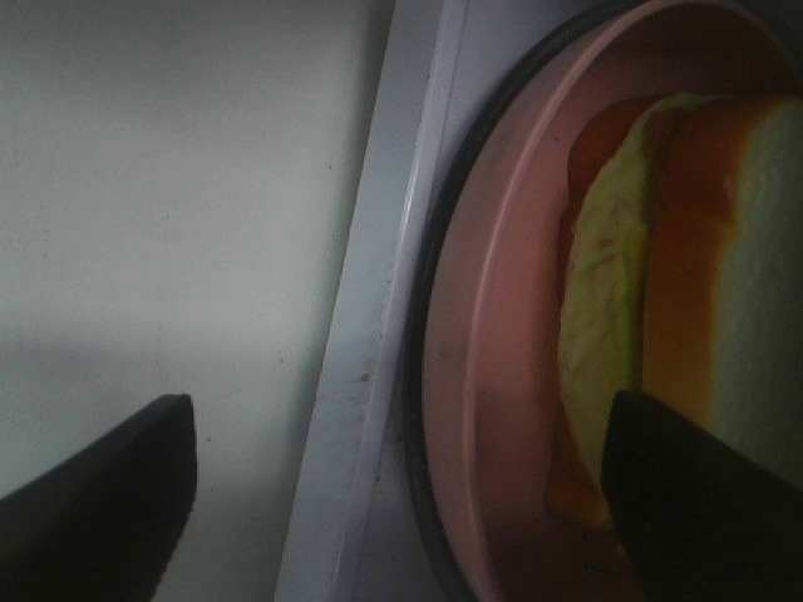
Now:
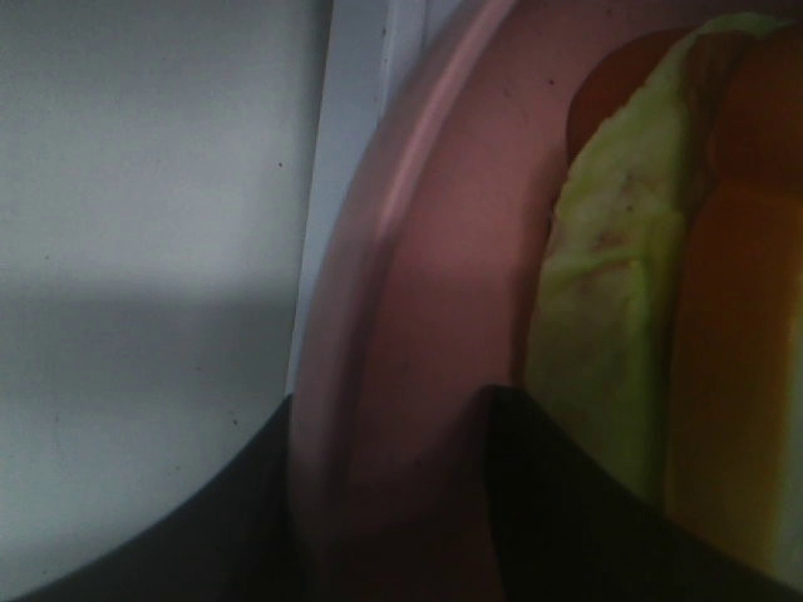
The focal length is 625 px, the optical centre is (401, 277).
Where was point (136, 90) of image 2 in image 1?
[240, 116]
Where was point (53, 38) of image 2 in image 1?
[191, 74]
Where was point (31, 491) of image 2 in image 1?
[139, 403]
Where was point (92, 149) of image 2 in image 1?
[208, 155]
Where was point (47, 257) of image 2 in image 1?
[170, 229]
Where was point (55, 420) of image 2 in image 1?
[162, 351]
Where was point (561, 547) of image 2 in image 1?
on the gripper
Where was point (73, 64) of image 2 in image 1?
[201, 94]
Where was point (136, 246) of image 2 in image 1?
[229, 228]
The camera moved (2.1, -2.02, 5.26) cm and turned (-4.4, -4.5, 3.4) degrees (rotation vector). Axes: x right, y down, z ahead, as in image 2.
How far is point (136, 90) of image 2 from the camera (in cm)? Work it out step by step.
Match in image 1: (240, 116)
Lens distortion: small
Corrected for the turn = (240, 116) rotated by (4.4, 4.5, -3.4) degrees = (278, 76)
Parallax in x = 278 − 136 = 142 px
Pixels from centre = 278 − 401 = -123 px
Depth = (focal length × move right − pixels from centre × move ahead) / parallax = (625 × 2.1 − (-123) × 5.26) / 142 = (1312.5 − (-646.98)) / 142 = 1959.48 / 142 = 13.8 cm
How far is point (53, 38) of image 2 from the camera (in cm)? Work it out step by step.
Match in image 1: (191, 74)
Lens distortion: small
Corrected for the turn = (191, 74) rotated by (4.4, 4.5, -3.4) degrees = (226, 37)
Parallax in x = 226 − 53 = 173 px
Pixels from centre = 226 − 401 = -175 px
Depth = (focal length × move right − pixels from centre × move ahead) / parallax = (625 × 2.1 − (-175) × 5.26) / 173 = (1312.5 − (-920.5)) / 173 = 2233 / 173 = 12.9 cm
